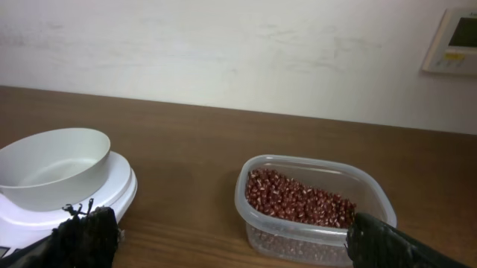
how much to move the arm left or right and up or down so it lines up with the white scale at pixel (27,225)
Roughly is fine.
left by 22 cm; down by 12 cm
How far forward is the white scale at pixel (27,225), measured from the fingertips along where the gripper points? Roughly is fine.
11 cm
Along the approach direction, how far must the gripper still advance to reach the white bowl at pixel (54,171)? Roughly is fine.
19 cm
Give the lateral move that would center the gripper on the white bowl at pixel (54,171). Roughly is fine.
left by 24 cm
